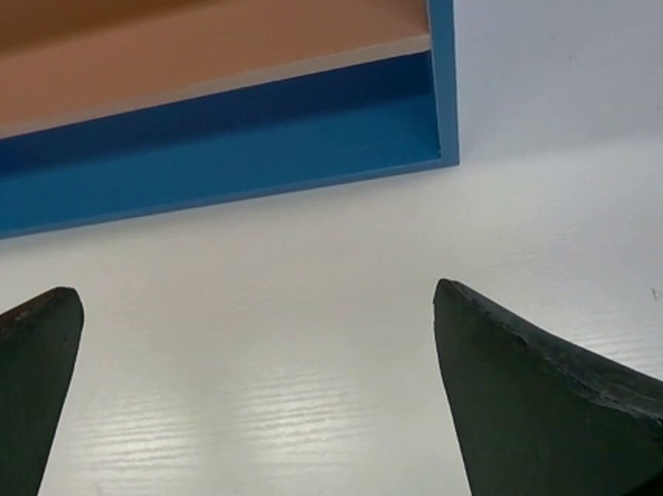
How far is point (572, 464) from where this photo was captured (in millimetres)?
85

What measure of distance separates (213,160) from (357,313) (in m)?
0.16

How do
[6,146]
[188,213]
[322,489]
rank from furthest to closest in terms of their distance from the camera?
[6,146] → [188,213] → [322,489]

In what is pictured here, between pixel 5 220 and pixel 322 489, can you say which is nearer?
pixel 322 489

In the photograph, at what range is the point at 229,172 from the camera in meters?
0.45

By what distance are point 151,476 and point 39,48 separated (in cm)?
27.8

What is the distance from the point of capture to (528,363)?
0.322 ft

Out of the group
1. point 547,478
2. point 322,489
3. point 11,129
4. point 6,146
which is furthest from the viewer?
point 6,146

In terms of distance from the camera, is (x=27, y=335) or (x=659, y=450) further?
(x=27, y=335)

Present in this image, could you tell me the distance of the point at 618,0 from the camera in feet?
1.47

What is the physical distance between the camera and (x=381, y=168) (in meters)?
0.42

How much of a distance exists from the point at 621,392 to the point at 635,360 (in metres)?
0.31

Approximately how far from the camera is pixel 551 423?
9.0cm

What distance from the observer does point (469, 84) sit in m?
0.45

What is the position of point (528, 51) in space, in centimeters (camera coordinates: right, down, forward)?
(14.1, -14.2, 44.8)

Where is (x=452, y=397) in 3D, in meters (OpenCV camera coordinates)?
(0.026, 0.033, 0.139)

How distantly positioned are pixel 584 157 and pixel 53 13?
1.152ft

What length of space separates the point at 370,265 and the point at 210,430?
0.491 feet

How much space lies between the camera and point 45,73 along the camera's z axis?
0.34 m

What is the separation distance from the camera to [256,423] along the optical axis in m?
0.39

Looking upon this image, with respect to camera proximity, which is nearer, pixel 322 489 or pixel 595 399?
pixel 595 399

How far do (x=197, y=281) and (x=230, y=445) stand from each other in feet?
0.38

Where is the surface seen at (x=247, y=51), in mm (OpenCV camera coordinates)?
(-44, -104, 317)
